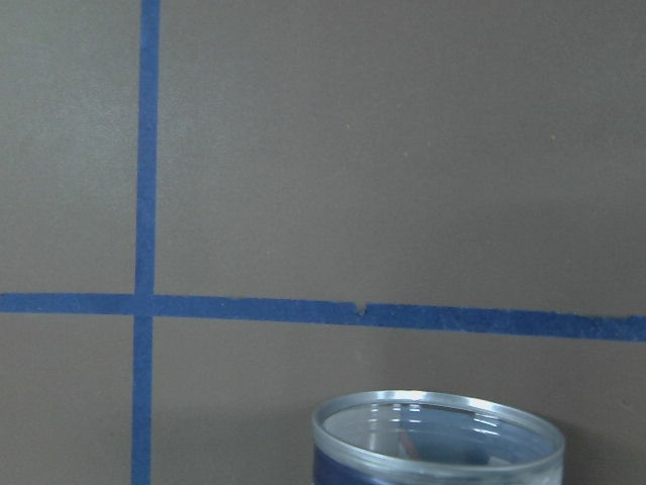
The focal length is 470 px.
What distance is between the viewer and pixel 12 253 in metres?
0.238

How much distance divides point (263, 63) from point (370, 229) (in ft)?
0.295

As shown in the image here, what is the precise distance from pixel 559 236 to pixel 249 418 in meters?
0.152

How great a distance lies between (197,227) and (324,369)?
0.086m

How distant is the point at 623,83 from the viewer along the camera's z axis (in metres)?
0.180

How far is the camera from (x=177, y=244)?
0.219 metres

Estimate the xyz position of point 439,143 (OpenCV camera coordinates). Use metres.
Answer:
(0.048, -0.042, 0.195)

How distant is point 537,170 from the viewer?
0.611ft

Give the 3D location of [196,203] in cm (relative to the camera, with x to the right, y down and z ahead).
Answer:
(-5.9, -1.9, 21.7)

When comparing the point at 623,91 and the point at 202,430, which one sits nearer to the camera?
the point at 623,91

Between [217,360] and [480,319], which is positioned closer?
[480,319]

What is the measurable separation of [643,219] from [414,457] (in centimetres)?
12.6

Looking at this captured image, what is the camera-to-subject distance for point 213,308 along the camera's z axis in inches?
8.43

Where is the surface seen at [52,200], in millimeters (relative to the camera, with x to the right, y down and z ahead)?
(-135, -22, 234)

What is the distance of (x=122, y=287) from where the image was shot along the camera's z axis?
224 mm

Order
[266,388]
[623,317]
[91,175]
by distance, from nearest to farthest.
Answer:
[623,317], [266,388], [91,175]

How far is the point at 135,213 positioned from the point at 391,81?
133 mm

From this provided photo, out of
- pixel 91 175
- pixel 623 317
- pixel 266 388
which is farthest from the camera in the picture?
pixel 91 175

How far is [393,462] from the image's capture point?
154mm

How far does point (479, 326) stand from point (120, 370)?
0.166 m

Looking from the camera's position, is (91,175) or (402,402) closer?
(402,402)

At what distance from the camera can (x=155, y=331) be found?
22.0 centimetres

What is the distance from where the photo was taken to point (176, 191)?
220 millimetres
